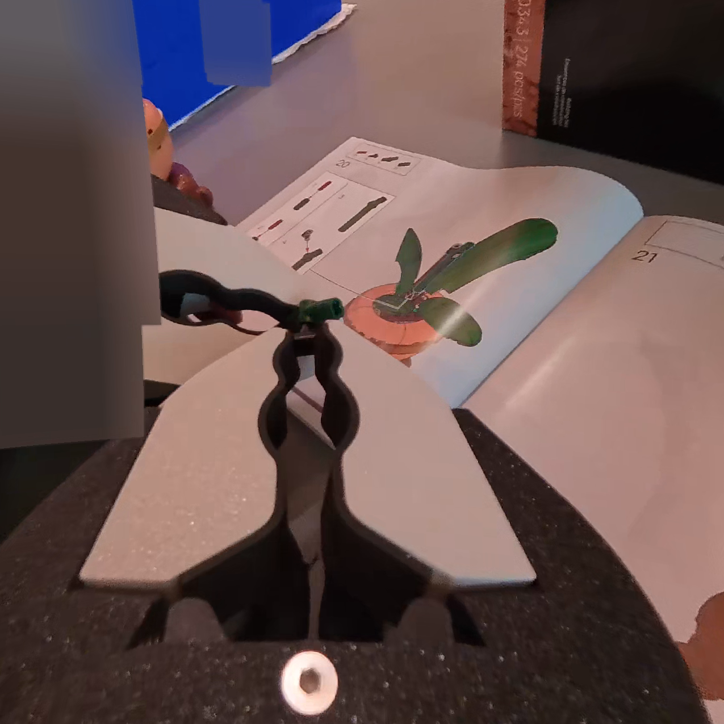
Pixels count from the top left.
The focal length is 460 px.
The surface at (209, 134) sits 39.6 cm from the camera.
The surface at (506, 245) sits 21.3 cm from the camera.
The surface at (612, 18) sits 21.4 cm from the camera.
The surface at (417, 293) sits 21.3 cm from the camera.
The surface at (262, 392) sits 9.6 cm from the camera.
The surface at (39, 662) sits 5.0 cm from the camera.
